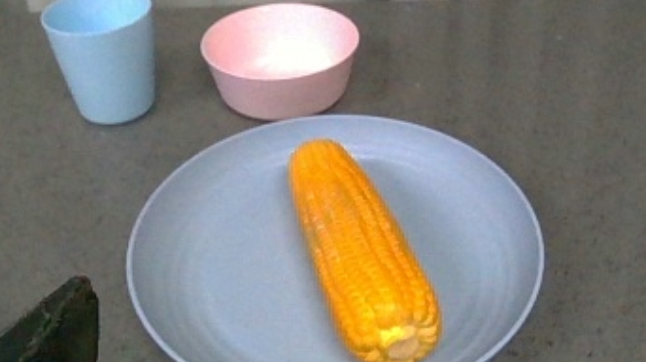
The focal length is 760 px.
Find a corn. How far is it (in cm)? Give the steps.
Location: (359, 251)
Edges: (316, 275), (403, 232)
Span in the image = sqrt((403 - 316)**2 + (275 - 232)**2) = 97 px
Real span ~ 4.9 cm
Depth = focal length * real span / span in the image = 760 * 4.9 / 97 = 38.4 cm
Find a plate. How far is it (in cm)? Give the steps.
Location: (212, 287)
Edges: (129, 291), (543, 240)
Span in the image = sqrt((543 - 129)**2 + (291 - 240)**2) = 417 px
Real span ~ 21.6 cm
Depth = focal length * real span / span in the image = 760 * 21.6 / 417 = 39.4 cm
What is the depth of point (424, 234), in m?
0.441
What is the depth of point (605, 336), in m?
0.381
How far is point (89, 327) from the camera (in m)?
0.096
